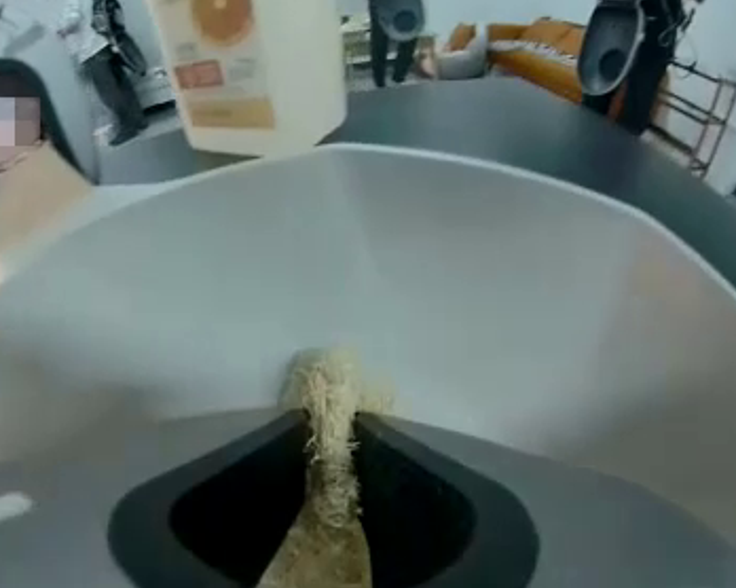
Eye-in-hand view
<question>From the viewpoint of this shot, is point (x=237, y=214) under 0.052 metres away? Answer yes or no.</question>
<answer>No</answer>
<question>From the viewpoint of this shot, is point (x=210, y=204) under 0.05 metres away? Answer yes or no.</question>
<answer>No</answer>
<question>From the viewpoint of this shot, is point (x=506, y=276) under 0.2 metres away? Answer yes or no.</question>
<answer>Yes</answer>
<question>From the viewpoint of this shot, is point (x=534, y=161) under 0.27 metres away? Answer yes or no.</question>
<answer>Yes</answer>
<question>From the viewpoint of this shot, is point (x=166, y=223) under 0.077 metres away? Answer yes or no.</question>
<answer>No</answer>
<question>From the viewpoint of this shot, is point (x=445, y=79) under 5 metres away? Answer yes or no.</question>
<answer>Yes</answer>
